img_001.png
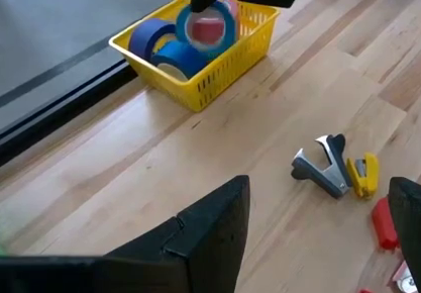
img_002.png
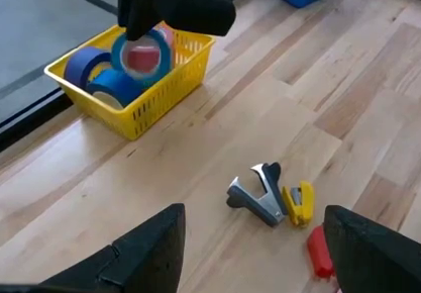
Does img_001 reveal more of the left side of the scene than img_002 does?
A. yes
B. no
A

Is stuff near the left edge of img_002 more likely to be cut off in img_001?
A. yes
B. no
B

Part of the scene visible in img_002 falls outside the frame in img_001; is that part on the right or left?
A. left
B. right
B

